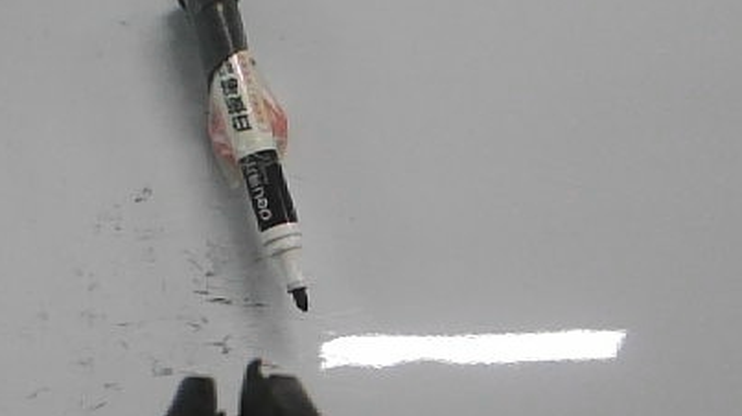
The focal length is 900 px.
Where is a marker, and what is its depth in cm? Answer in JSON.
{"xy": [249, 124], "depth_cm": 32.3}
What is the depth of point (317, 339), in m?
0.33
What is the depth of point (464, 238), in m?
0.34
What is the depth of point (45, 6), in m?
0.36
